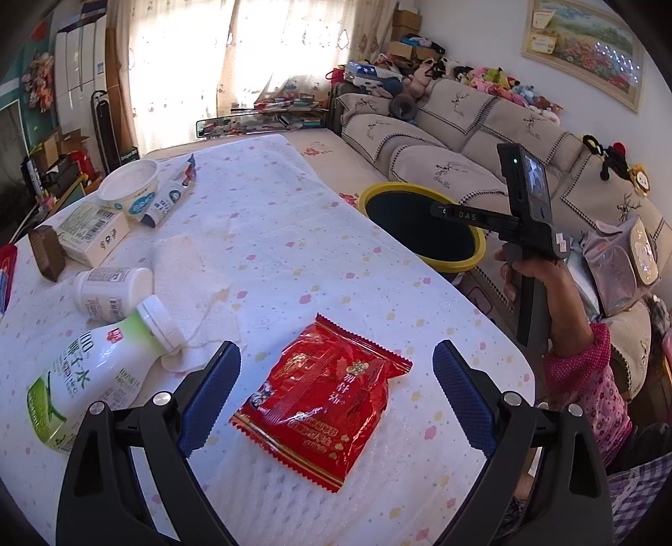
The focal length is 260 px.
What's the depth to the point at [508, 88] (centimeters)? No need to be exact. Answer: Around 114 centimeters.
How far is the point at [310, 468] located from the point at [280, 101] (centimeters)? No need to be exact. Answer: Around 275 centimeters.
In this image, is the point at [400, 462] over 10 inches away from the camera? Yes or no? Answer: No.
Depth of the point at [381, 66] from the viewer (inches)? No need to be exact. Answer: Around 78 inches.
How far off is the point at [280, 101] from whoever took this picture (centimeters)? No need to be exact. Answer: Around 210 centimeters.
